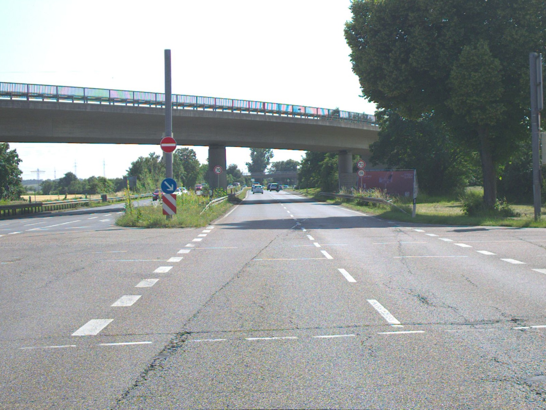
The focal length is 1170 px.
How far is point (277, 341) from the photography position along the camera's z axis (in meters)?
11.4

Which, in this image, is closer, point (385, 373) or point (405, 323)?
point (385, 373)

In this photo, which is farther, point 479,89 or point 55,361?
point 479,89

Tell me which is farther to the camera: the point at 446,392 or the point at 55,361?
the point at 55,361

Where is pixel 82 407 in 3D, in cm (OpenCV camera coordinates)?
(-131, 138, 807)

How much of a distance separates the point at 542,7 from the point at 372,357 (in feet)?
138

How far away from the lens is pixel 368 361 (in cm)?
1021

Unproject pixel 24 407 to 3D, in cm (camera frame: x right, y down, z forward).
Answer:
(-172, 138, 807)

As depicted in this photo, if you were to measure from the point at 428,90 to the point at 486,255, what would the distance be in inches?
1188

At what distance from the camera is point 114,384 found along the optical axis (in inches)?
354

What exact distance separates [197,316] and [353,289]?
410 centimetres

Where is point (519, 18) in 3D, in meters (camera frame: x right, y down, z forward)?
(10.72, -8.04, 50.69)

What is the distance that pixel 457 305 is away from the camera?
14843mm

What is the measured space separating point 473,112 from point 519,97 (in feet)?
8.15

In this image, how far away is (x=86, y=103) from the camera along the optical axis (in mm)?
73675

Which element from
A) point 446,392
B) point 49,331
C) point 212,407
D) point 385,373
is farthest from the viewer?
point 49,331

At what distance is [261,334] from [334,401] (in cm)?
380

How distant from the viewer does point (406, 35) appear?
171ft

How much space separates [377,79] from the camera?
5317cm

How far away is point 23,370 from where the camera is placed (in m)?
9.65

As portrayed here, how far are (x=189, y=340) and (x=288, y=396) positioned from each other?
10.4ft

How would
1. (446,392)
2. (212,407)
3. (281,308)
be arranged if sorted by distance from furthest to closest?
1. (281,308)
2. (446,392)
3. (212,407)

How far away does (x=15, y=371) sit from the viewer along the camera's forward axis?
9.58m
